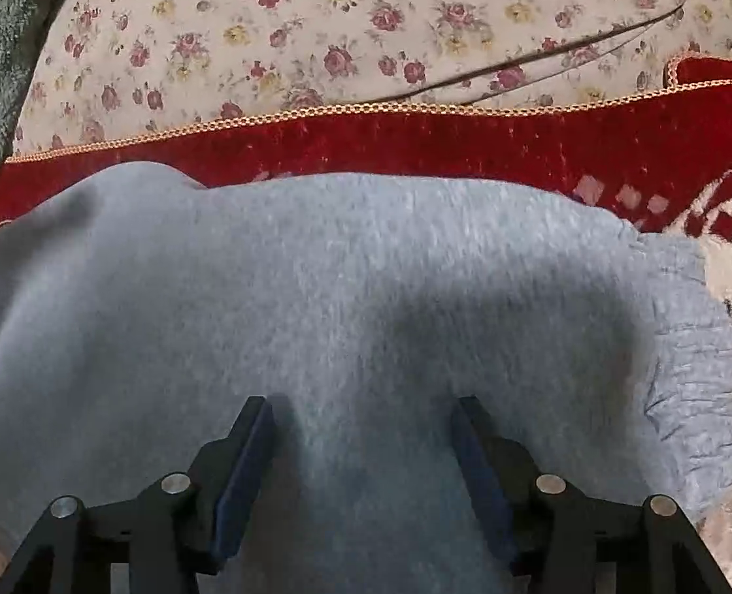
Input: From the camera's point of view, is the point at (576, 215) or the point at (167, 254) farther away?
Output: The point at (167, 254).
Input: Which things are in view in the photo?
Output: A grey garment, a red textile with gold trim, a cream fabric with flowers, and a black two-fingered gripper are in view.
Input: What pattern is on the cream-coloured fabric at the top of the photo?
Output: a floral pattern
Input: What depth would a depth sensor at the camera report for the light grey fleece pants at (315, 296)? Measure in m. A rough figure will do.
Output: 0.15 m.
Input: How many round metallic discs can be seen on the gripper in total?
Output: four
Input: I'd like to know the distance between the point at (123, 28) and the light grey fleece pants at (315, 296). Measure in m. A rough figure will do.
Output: 0.42 m.
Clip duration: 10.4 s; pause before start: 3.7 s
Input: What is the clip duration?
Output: 10.4 s
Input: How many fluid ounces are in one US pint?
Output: 16 fluid ounces
